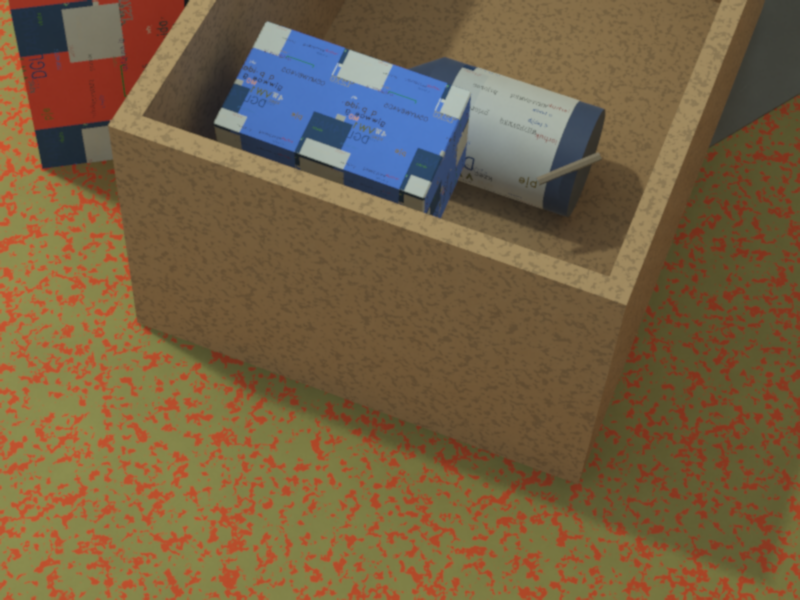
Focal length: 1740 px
[request] Would you say pixel (x=107, y=205) is behind the box at pixel (x=348, y=119), depth-wise, from the camera's view?
1. Yes 2. No
[reply] 1. Yes
[request] What's the camera's distance to pixel (x=77, y=451)?
1. 144 mm 2. 925 mm 3. 498 mm 4. 268 mm
[reply] 2. 925 mm
[request] Depth to pixel (x=533, y=118), please.
1. 349 mm 2. 978 mm 3. 209 mm 4. 584 mm
[reply] 2. 978 mm
[request] Estimate the camera's range to pixel (x=87, y=278).
1. 269 mm 2. 988 mm 3. 515 mm
[reply] 2. 988 mm
[request] Find the distance between pixel (x=107, y=205) and the box at pixel (x=348, y=119).
1. 200 mm 2. 281 mm
[reply] 1. 200 mm
[request] Give me the range from the camera to pixel (x=204, y=365).
1. 959 mm 2. 1587 mm 3. 2627 mm
[reply] 1. 959 mm
[request] What's the 3D distance pixel (x=533, y=118) to pixel (x=77, y=451)?
1. 484 mm 2. 200 mm 3. 129 mm 4. 311 mm
[reply] 4. 311 mm
[request] Report the depth value at pixel (x=321, y=372).
1. 523 mm 2. 936 mm
[reply] 2. 936 mm
